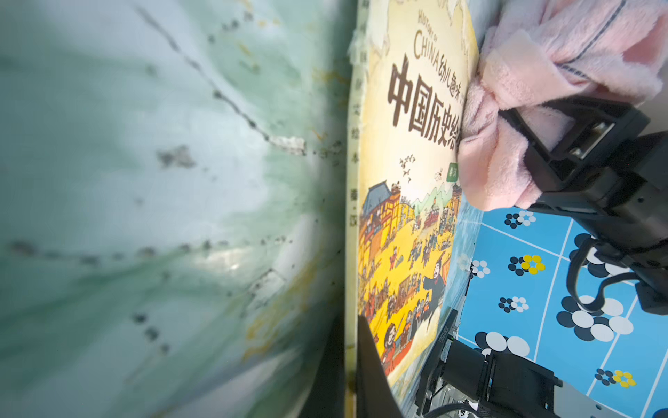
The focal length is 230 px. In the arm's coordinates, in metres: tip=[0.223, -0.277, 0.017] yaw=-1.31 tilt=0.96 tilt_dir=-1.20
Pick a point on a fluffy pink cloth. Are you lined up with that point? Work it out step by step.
Fluffy pink cloth: pixel (560, 48)
Going straight down, the gripper lands at: (342, 327)
Error right in the picture ≈ 0.158 m
Error up in the picture ≈ 0.108 m
Picture right, in the arm's axes = (cos(yaw), sin(yaw)) = (cos(-1.31), sin(-1.31)) = (0.258, -0.966)
Picture up, in the arm's axes = (-sin(yaw), cos(yaw)) = (0.966, 0.258)
Move = error right * picture right + error up * picture up = 0.158 * (0.258, -0.966) + 0.108 * (0.966, 0.258) = (0.145, -0.125) m
Target = tip + move = (0.223, -0.277) + (0.145, -0.125) = (0.368, -0.402) m
Distance to move = sqrt(0.145^2 + (-0.125)^2) = 0.191 m
Lined up (within 0.02 m)? 0.191 >= 0.02, so no
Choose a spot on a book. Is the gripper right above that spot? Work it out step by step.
Book: pixel (414, 48)
Going straight down, the gripper lands at: (342, 327)
Error right in the picture ≈ 0.044 m
Error up in the picture ≈ 0.098 m
Picture right, in the arm's axes = (cos(yaw), sin(yaw)) = (cos(-1.31), sin(-1.31)) = (0.258, -0.966)
Picture up, in the arm's axes = (-sin(yaw), cos(yaw)) = (0.966, 0.258)
Move = error right * picture right + error up * picture up = 0.044 * (0.258, -0.966) + 0.098 * (0.966, 0.258) = (0.106, -0.017) m
Target = tip + move = (0.223, -0.277) + (0.106, -0.017) = (0.329, -0.294) m
Distance to move = sqrt(0.106^2 + (-0.017)^2) = 0.107 m
Lined up (within 0.02 m)? 0.107 >= 0.02, so no
